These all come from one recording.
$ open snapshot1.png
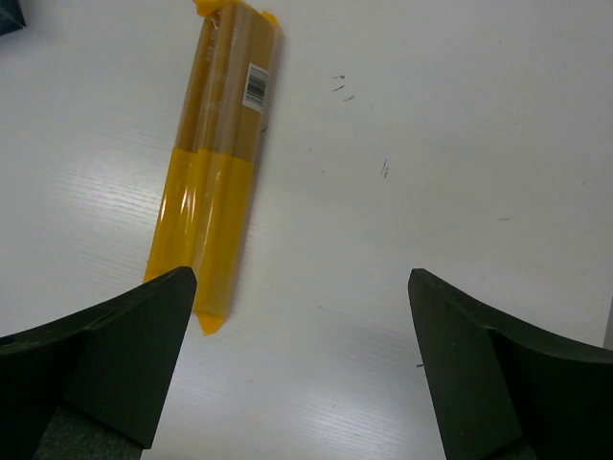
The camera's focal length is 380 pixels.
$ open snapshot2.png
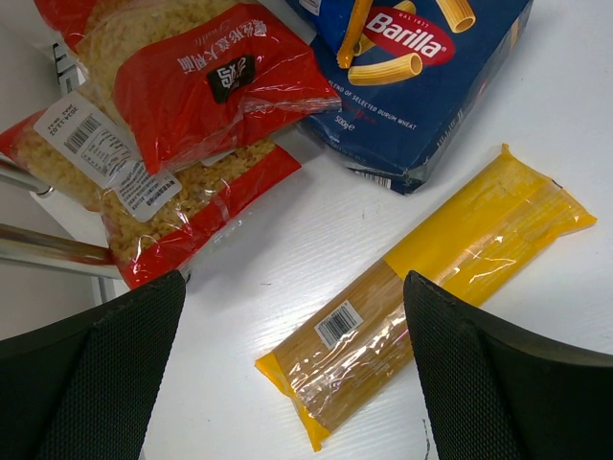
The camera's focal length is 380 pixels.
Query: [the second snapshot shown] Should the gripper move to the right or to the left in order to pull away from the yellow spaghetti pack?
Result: Left.
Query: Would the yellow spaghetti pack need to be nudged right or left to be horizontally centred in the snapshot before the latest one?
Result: Right.
